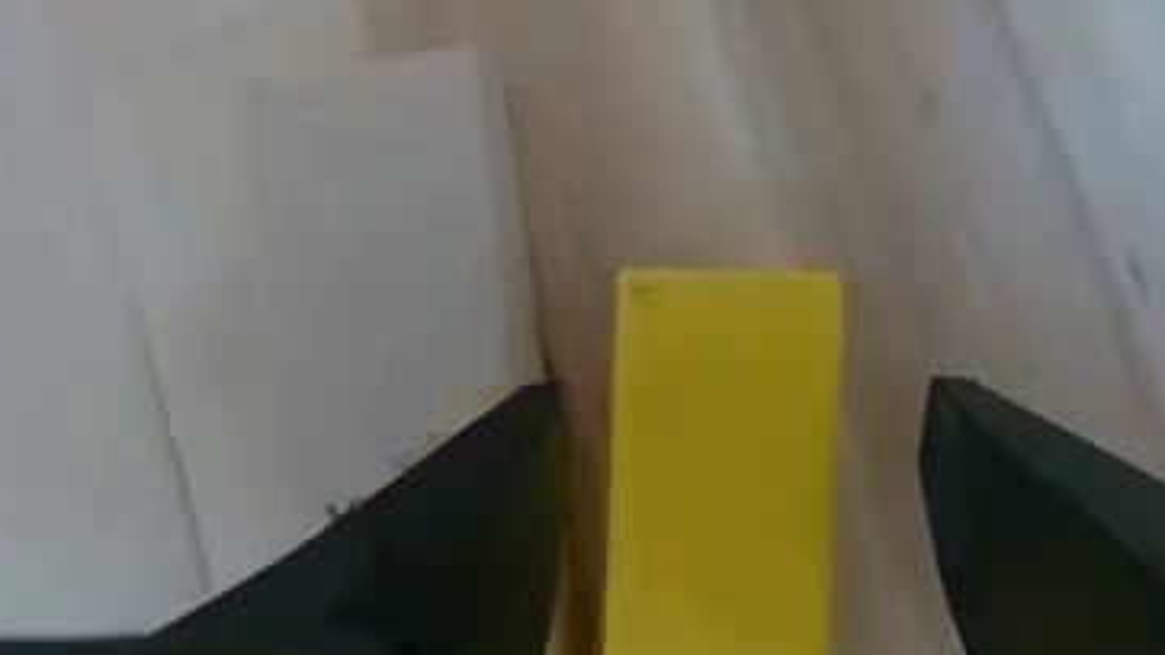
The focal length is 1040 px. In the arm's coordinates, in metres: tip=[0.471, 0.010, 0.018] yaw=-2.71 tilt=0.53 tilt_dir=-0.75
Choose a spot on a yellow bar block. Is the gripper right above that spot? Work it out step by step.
Yellow bar block: pixel (726, 534)
Going straight down, the gripper lands at: (746, 425)
Offset right in the image ≈ -0.002 m
Offset up in the image ≈ -0.012 m
Image right, in the arm's axes = (cos(yaw), sin(yaw)) = (cos(-2.71), sin(-2.71)) = (-0.908, -0.418)
Image up, in the arm's axes = (-sin(yaw), cos(yaw)) = (0.418, -0.908)
Move = offset right × image right + offset up × image up = -0.002 × (-0.908, -0.418) + (-0.012) × (0.418, -0.908) = (-0.003, 0.012) m
Target = tip + move = (0.471, 0.010) + (-0.003, 0.012) = (0.468, 0.022) m
Distance to move = √((-0.003)² + 0.012²) = 0.012 m
Lined up (within 0.02 m)? 0.012 < 0.02, so yes
